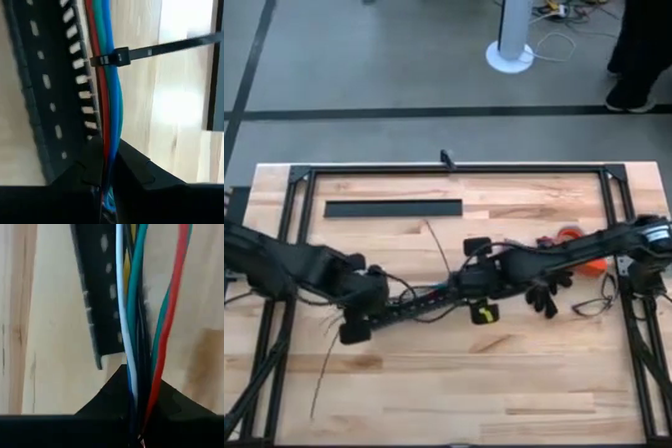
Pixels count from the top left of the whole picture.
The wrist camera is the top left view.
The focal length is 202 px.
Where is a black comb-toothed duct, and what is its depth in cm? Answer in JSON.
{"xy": [48, 93], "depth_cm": 18.7}
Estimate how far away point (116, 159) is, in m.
0.081
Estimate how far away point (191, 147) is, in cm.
27.6
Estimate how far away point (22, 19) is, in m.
0.174
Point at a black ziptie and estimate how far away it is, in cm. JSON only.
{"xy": [107, 60], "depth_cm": 7.2}
